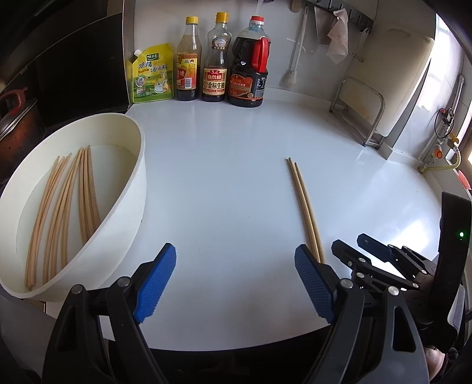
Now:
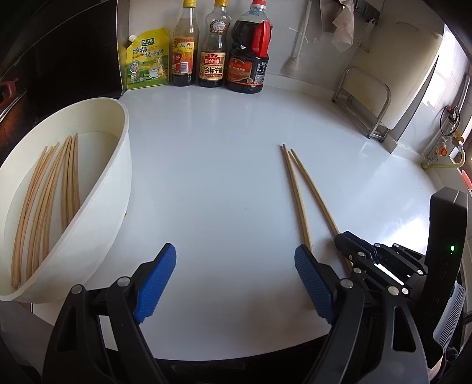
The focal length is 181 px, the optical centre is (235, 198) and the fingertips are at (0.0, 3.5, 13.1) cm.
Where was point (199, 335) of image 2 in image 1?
[203, 329]
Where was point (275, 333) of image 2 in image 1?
[276, 325]
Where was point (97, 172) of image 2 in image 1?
[115, 182]
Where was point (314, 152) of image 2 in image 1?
[313, 162]
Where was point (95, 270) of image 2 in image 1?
[112, 272]
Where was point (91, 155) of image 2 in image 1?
[105, 166]
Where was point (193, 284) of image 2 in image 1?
[198, 283]
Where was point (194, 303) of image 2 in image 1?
[199, 300]
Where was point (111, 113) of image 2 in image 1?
[124, 128]
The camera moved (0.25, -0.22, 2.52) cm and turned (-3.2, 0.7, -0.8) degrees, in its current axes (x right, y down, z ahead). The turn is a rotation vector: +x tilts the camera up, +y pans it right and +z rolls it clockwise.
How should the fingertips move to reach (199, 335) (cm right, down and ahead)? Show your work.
Match in image 1: (203, 329)
Lens distortion: too large to triangulate
Depth by eye ~ 11.9 cm
Right of the camera ~ -3.1 cm
Down from the camera ~ 11.7 cm
From the fingertips = (right, down, depth) - fingertips = (-3.1, 11.7, 11.9) - (0.0, 3.5, 13.1) = (-3.1, 8.2, -1.2) cm
Would the fingertips close on that exact spot? no
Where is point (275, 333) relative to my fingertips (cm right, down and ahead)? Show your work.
Match in image 1: (276, 325)
Lens distortion: too large to triangulate
Depth by eye ~ 12.7 cm
Right of the camera ~ 3.6 cm
Down from the camera ~ 12.1 cm
From the fingertips = (right, down, depth) - fingertips = (3.6, 12.1, 12.7) - (0.0, 3.5, 13.1) = (3.6, 8.6, -0.4) cm
Would the fingertips close on that exact spot? no
